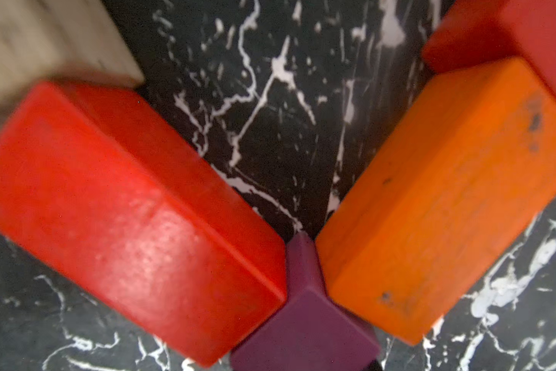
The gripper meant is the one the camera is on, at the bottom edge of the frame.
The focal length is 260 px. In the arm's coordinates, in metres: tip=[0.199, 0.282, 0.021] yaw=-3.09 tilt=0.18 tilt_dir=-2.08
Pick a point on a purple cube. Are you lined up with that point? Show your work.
Purple cube: pixel (306, 347)
Spot straight below the gripper: (321, 338)
Gap right in the image ≈ -0.009 m
Gap up in the image ≈ 0.027 m (measured in the arm's xy plane; from this camera angle, the point appears below the landing spot)
Image right, in the arm's axes = (cos(yaw), sin(yaw)) = (cos(-3.09), sin(-3.09)) = (-0.999, -0.052)
Image up, in the arm's axes = (-sin(yaw), cos(yaw)) = (0.052, -0.999)
Move = gap right · image right + gap up · image up = -0.009 · (-0.999, -0.052) + 0.027 · (0.052, -0.999) = (0.010, -0.027) m
New position = tip + move = (0.199, 0.282) + (0.010, -0.027) = (0.209, 0.255) m
Length of the move = √(0.010² + (-0.027)²) = 0.029 m
Lined up (within 0.02 m)? 0.029 ≥ 0.02, so no
